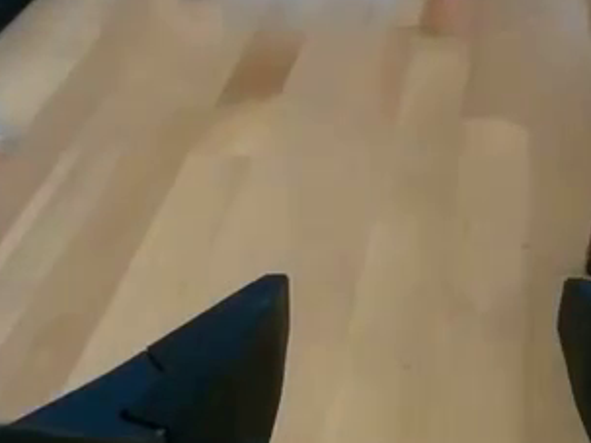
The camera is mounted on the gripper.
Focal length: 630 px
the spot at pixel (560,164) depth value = 40 cm
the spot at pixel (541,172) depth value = 40 cm
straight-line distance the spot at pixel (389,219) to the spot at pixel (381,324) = 8 cm
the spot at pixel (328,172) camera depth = 43 cm
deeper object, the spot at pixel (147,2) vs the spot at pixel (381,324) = the spot at pixel (147,2)
